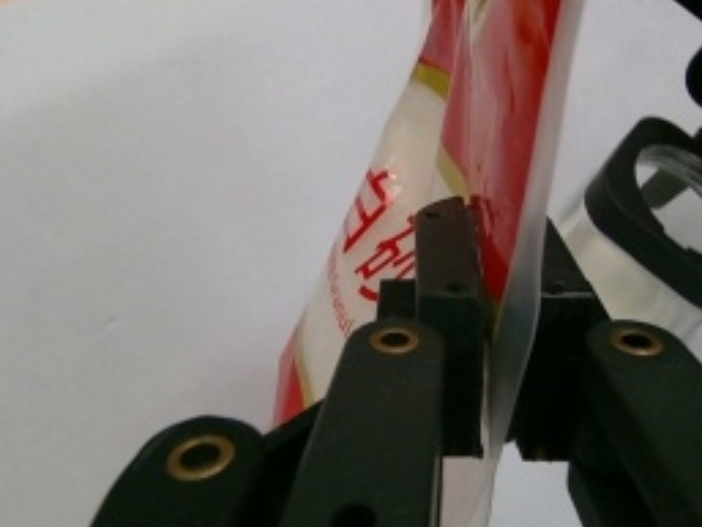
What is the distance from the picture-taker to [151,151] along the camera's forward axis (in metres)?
0.269

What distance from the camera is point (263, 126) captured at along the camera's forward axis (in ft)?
0.958

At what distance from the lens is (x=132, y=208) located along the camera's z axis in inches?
9.95

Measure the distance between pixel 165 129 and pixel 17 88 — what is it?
62 mm

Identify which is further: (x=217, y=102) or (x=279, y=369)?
(x=217, y=102)

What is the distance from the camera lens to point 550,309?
0.079 m

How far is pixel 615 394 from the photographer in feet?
0.204

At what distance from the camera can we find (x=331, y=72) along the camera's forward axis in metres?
0.324

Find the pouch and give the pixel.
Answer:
[482, 77]

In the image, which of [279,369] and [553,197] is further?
[553,197]

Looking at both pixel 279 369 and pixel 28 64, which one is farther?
pixel 28 64

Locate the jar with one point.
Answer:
(684, 206)

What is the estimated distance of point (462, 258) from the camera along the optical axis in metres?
0.090

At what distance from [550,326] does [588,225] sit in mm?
159

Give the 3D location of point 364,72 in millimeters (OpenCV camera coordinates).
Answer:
(8, -108, 330)

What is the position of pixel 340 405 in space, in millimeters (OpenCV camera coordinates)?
(-1, 15, 64)

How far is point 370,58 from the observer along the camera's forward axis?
0.338 metres

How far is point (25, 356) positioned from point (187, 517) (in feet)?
0.616

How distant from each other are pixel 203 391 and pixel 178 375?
11 millimetres
